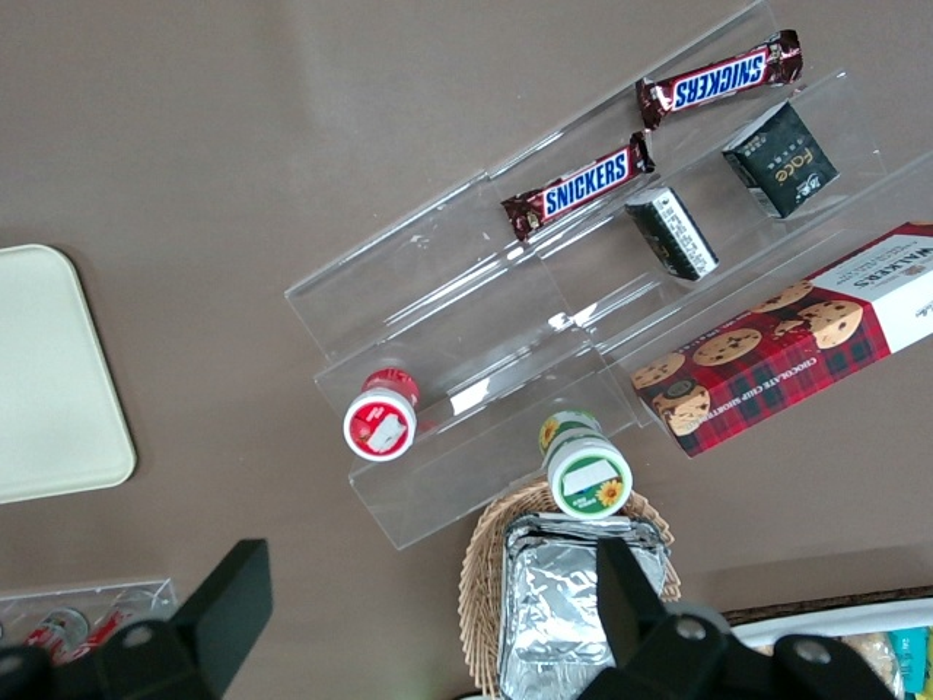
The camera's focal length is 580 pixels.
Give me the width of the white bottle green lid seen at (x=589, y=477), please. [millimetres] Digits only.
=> 47
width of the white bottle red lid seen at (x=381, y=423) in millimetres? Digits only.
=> 48
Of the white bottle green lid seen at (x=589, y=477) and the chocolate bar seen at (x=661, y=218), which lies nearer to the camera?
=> white bottle green lid
